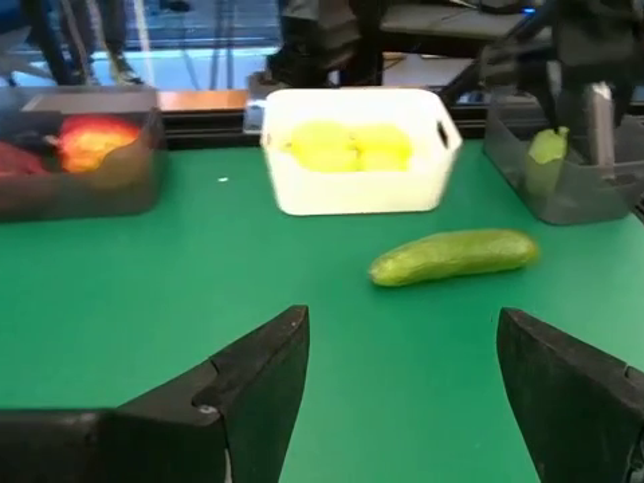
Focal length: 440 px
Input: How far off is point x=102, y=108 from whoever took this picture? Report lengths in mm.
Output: Approx. 486 millimetres
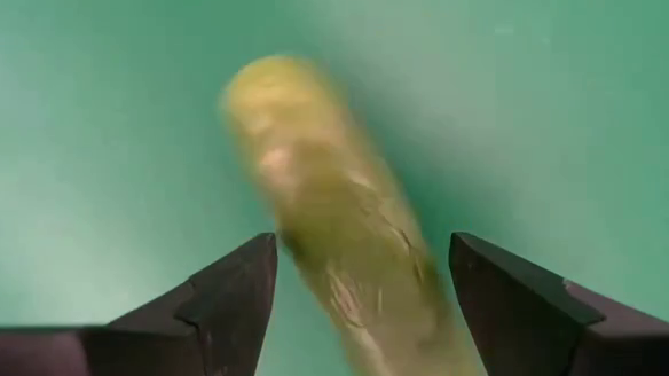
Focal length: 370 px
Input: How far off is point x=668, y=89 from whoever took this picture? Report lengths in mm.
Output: Approx. 131 millimetres
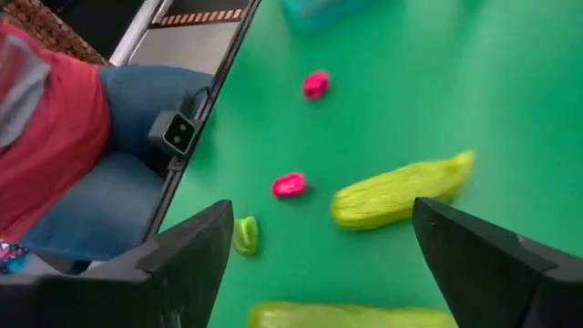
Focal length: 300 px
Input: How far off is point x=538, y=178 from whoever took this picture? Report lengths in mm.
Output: Approx. 265 millimetres
